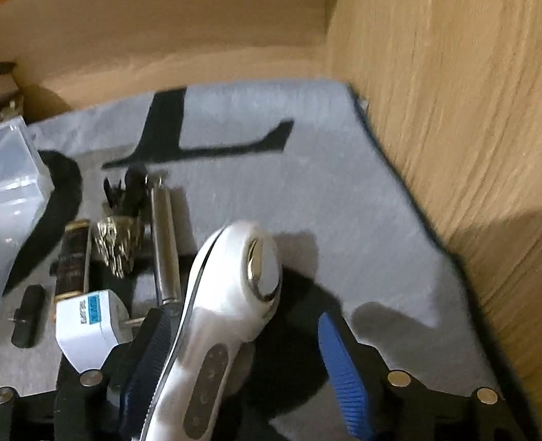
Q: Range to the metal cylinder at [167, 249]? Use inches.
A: 7.2 in
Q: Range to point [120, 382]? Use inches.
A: 2.6 in
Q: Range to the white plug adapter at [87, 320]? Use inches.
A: 4.7 in
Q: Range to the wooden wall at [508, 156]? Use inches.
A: 4.6 in
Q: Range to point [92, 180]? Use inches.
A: 9.7 in
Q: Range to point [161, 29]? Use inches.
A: 12.7 in
